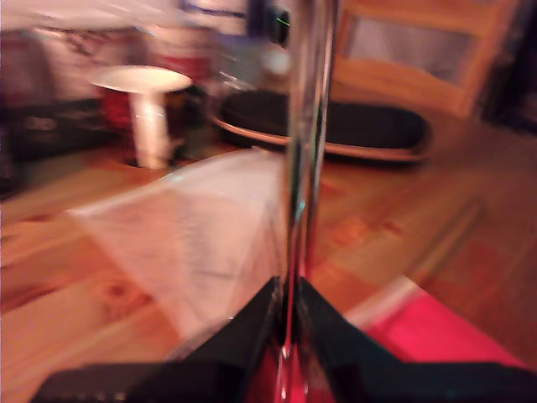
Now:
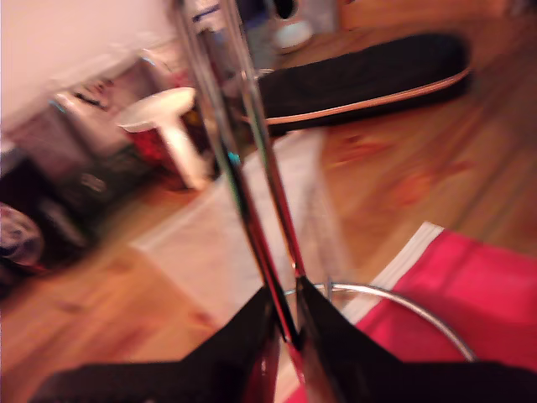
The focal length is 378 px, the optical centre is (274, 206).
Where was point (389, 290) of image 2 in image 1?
hidden
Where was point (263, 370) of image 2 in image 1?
on the gripper
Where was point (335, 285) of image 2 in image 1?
hidden
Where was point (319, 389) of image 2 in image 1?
on the gripper
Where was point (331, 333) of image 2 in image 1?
on the gripper
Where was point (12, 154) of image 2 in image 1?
out of view
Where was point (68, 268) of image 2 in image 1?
out of view
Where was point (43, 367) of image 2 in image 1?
out of view
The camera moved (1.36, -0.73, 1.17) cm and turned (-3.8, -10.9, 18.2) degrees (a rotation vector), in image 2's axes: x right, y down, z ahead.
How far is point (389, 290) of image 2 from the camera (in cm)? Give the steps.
In image 1: hidden, so can't triangulate
Depth: about 20.8 cm
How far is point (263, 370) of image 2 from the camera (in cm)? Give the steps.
In image 1: it moves with the camera, so can't triangulate
Depth: about 9.5 cm
